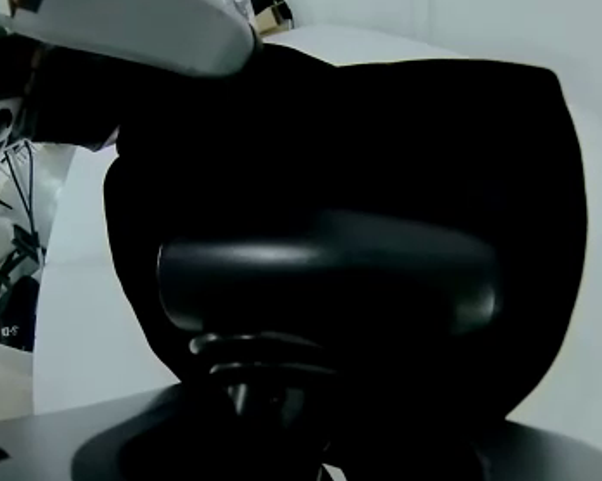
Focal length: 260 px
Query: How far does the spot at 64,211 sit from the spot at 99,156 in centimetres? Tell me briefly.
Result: Somewhere around 10.7 cm.
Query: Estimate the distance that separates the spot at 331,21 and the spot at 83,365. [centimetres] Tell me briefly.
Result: Around 75.4 cm.
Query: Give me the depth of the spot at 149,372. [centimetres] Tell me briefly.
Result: 12.7 cm or so.
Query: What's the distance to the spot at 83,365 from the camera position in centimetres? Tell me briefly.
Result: That's 13.3 cm.
